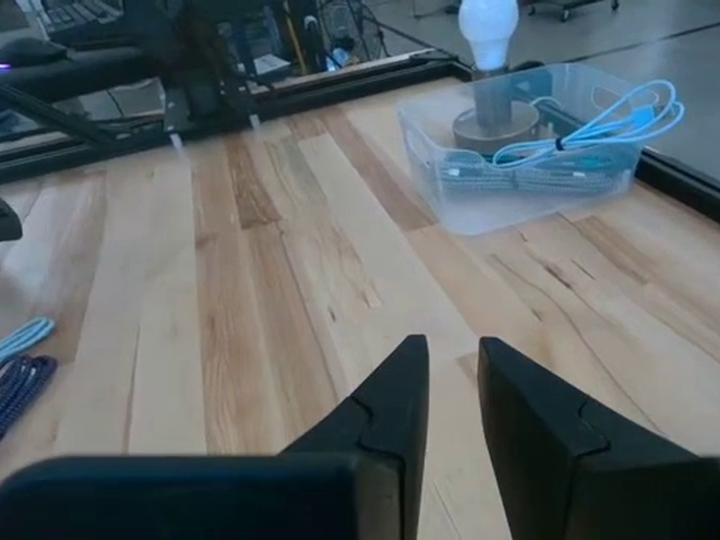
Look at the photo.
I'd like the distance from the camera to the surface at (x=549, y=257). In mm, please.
Approximately 355 mm
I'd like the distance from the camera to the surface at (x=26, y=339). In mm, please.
Approximately 375 mm
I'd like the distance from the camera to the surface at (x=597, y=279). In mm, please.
Approximately 327 mm
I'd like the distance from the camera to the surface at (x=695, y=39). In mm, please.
Approximately 2924 mm
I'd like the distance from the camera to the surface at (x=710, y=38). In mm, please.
Approximately 2906 mm
